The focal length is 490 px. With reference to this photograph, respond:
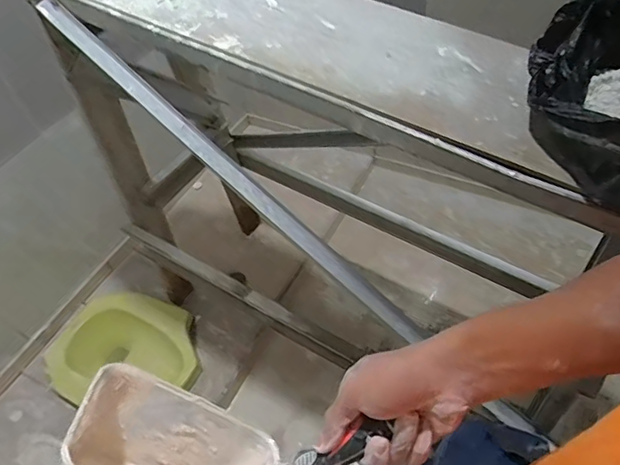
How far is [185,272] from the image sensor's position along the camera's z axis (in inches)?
49.72

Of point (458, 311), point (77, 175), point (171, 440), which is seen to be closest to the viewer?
point (171, 440)

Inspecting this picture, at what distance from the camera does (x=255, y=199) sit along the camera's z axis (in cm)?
83.4

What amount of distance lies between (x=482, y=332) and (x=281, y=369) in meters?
1.220

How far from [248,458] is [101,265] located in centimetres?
132.4

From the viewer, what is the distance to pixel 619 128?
44.6cm

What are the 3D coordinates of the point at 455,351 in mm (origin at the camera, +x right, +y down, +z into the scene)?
(113, 91, 370)

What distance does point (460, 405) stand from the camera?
36.7 cm

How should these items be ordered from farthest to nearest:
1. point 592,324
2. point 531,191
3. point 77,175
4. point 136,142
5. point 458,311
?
1. point 458,311
2. point 77,175
3. point 136,142
4. point 531,191
5. point 592,324

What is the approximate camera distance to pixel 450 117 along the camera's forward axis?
0.570m

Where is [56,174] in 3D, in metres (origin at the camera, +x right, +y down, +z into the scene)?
(-0.702, -0.166, 1.460)

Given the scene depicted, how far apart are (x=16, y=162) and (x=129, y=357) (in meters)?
0.650

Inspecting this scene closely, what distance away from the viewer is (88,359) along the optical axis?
5.083 ft

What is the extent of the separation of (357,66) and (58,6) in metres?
0.504

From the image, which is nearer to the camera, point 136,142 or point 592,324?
point 592,324

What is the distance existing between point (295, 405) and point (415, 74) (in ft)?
3.617

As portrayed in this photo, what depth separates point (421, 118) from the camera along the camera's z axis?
575mm

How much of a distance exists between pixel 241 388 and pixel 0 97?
0.974 meters

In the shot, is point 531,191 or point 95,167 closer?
point 531,191

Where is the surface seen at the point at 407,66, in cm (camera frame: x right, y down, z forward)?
(12.9, -21.9, 62.3)

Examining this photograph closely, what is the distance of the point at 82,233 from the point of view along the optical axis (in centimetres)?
157.5

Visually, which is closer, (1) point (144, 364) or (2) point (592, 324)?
(2) point (592, 324)

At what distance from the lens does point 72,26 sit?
80.0 centimetres
